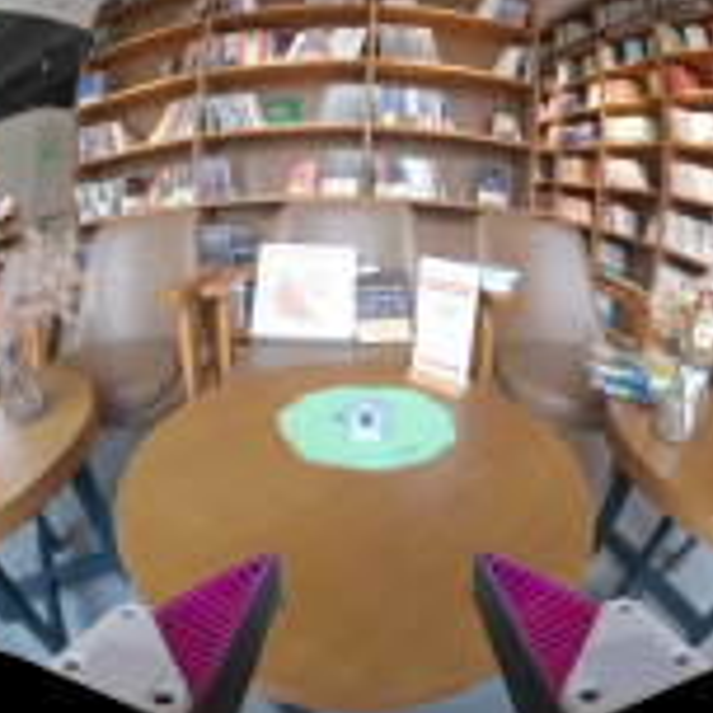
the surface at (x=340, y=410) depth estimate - 24.4 inches
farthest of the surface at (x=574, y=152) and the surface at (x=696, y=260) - the surface at (x=574, y=152)
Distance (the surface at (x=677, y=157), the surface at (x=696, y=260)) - 29.5 inches
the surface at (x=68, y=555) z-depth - 33.2 inches
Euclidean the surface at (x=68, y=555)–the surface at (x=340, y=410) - 37.9 inches
